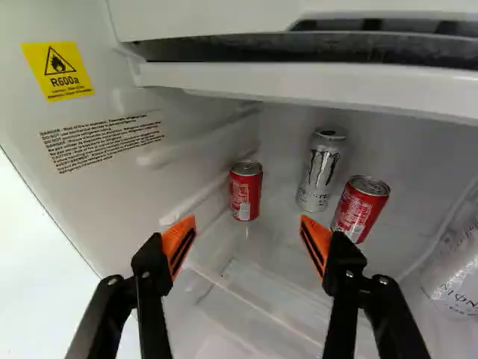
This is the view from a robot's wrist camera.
**If this image were projected onto a see-through screen, is the tall silver can at (x=321, y=170) on the left or right for viewers on the projector's side?
a) right
b) left**
a

**After img = np.flipud(img), which side of the small red can at (x=246, y=191) is the tall silver can at (x=321, y=170) on, left or right?
a) right
b) left**
a

